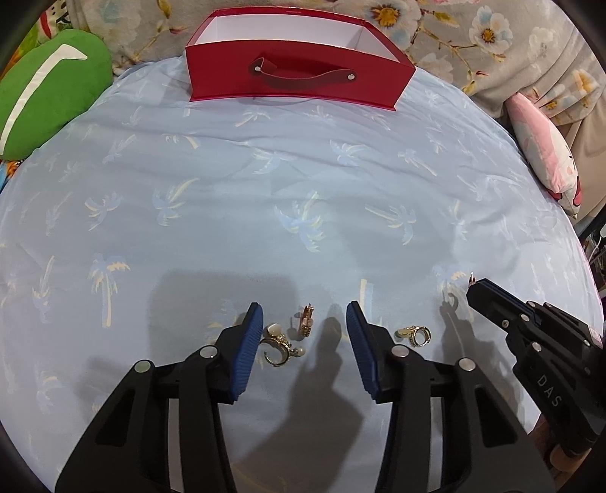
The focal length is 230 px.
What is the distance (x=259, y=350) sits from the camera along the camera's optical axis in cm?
12.0

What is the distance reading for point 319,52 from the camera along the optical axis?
225 mm

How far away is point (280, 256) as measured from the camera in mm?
153

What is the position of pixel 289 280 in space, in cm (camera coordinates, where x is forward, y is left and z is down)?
(14.5, 0.9, 2.2)

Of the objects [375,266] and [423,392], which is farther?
[375,266]

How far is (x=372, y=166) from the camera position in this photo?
0.725 feet

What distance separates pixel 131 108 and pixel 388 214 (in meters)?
0.385

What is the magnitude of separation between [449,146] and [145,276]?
422mm

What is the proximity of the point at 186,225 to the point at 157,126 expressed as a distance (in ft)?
0.564

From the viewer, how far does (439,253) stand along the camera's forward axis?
0.576 feet

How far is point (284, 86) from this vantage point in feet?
0.825

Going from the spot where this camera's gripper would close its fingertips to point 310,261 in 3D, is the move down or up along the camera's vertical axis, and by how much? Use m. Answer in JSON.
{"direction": "up", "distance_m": 0.025}

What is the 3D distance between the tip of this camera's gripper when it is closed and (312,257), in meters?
0.038

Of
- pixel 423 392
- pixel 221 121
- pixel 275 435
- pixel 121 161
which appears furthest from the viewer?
pixel 221 121

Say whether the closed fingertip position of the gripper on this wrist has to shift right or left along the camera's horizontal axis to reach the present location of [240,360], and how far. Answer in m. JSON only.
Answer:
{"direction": "left", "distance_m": 0.022}

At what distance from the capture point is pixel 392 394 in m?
0.062

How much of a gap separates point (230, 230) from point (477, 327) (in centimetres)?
20.9

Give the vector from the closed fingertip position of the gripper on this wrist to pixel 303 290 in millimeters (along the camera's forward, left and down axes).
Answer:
(13, -1, -7)

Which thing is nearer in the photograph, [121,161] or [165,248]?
[165,248]

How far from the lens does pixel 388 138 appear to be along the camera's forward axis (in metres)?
0.262

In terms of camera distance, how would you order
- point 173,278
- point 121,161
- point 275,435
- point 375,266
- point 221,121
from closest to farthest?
point 275,435
point 173,278
point 375,266
point 121,161
point 221,121

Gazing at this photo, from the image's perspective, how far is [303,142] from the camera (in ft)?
0.738

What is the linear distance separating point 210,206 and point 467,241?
0.237 meters

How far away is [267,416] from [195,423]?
0.074 meters

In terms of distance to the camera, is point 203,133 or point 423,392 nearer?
point 423,392

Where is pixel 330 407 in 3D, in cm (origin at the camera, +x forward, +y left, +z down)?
(10.8, -1.6, 9.0)

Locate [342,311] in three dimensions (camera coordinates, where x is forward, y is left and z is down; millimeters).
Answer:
(140, -24, 40)
